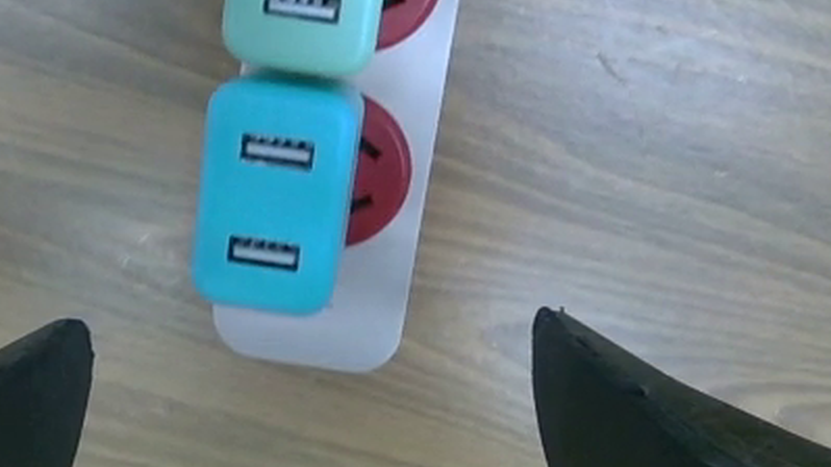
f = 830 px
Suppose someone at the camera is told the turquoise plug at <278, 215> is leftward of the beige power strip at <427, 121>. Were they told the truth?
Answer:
yes
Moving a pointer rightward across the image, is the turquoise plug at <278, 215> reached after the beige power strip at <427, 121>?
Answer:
no
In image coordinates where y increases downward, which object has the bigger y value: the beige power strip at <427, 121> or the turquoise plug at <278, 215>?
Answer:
the turquoise plug
